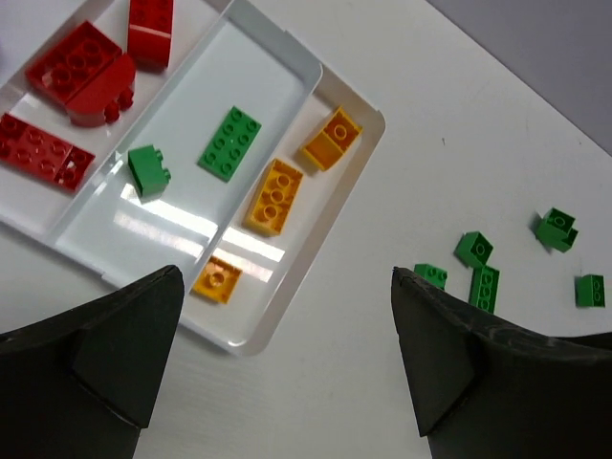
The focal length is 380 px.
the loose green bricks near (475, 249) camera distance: 0.444 meters
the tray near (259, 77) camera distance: 0.367 meters
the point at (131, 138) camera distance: 0.302 meters
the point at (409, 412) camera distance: 0.404 meters
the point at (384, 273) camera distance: 0.411 meters
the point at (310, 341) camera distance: 0.365 meters
